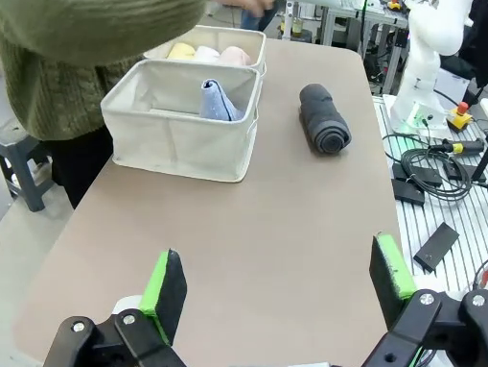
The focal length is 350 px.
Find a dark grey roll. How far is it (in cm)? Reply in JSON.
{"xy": [328, 133], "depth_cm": 70.1}
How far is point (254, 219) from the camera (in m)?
0.602
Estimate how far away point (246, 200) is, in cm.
63.4
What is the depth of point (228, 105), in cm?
62.8
